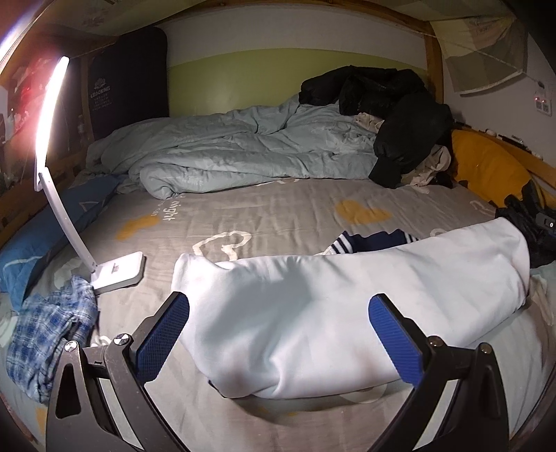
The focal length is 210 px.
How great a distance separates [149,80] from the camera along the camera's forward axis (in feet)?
2.272

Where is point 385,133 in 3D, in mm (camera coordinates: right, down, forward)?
(356, -324, 579)

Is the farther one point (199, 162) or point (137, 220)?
point (199, 162)

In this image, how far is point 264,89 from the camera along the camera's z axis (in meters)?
0.835

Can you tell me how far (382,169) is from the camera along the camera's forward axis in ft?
1.974

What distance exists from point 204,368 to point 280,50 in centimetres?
113.8

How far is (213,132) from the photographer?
0.770 meters

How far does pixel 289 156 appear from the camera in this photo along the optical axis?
71.6cm

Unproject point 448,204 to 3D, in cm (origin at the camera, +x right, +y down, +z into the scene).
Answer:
(53.0, -8.4, 49.5)

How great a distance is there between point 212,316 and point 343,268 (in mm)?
190

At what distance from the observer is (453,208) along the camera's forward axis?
18.50 inches

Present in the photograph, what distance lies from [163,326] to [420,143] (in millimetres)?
820

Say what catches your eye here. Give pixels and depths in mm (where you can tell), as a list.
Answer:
- yellow pillow (486, 167)
- pale blue quilt (243, 156): 693 mm
- bed (278, 216): 503 mm
- lit lamp (118, 272): 316 mm
- check shirt (52, 323)

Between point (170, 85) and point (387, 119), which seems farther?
point (170, 85)

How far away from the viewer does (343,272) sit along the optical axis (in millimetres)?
286

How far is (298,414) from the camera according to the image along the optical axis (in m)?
0.156

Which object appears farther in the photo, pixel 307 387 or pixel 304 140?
pixel 304 140

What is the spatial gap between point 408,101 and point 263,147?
23.85 inches
